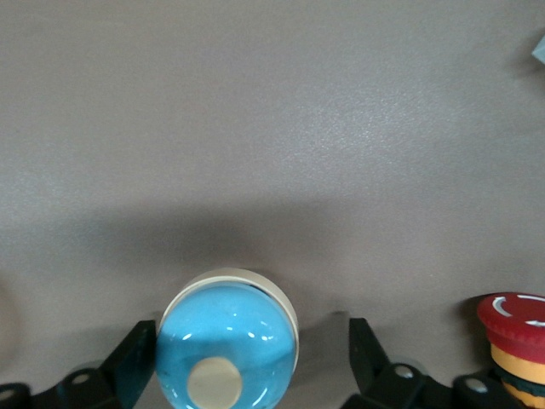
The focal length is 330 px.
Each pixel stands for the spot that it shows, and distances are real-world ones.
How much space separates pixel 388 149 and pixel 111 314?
5.99 inches

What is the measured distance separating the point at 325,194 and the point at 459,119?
0.07m

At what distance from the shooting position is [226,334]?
11.9 cm

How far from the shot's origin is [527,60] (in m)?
0.14

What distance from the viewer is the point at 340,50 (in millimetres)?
147

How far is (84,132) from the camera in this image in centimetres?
15.2

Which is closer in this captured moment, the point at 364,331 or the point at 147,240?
the point at 364,331

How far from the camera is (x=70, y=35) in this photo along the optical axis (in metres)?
0.15

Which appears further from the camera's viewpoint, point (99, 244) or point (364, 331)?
point (99, 244)

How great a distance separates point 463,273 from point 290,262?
0.08m

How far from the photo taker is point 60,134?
0.15 meters

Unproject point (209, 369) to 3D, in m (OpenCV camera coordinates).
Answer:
(-0.023, 0.058, 0.115)

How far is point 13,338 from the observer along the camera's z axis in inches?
6.28

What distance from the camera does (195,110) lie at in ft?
0.49

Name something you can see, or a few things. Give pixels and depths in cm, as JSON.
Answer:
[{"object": "red push button", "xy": [515, 336], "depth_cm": 12.6}, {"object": "bell", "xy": [227, 342], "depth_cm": 11.8}]

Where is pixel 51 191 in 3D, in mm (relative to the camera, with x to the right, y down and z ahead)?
(-106, -7, 155)

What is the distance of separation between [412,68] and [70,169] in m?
0.16
